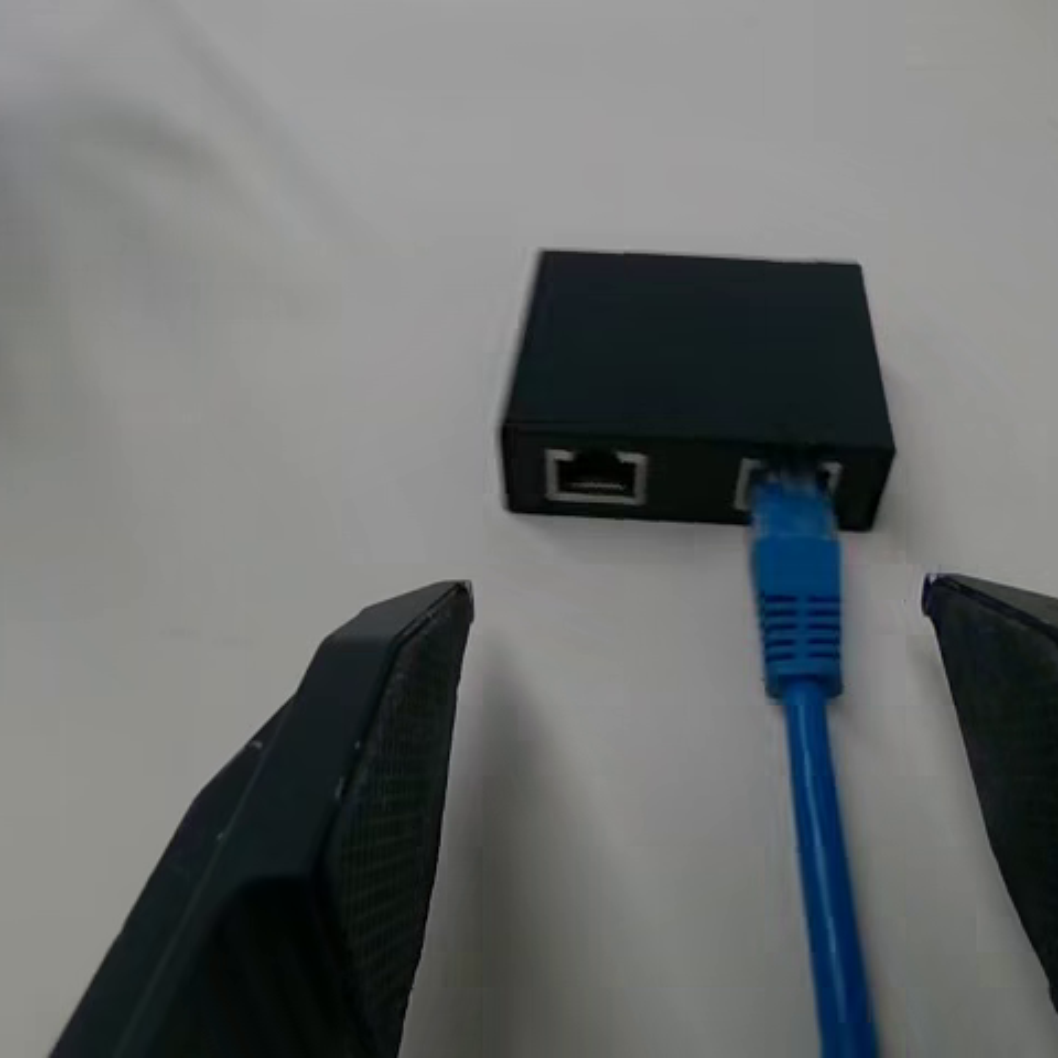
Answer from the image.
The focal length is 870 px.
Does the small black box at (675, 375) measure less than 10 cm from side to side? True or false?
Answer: True.
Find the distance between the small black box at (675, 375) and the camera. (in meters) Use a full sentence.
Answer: From where the picture was taken, the small black box at (675, 375) is about 0.126 m away.
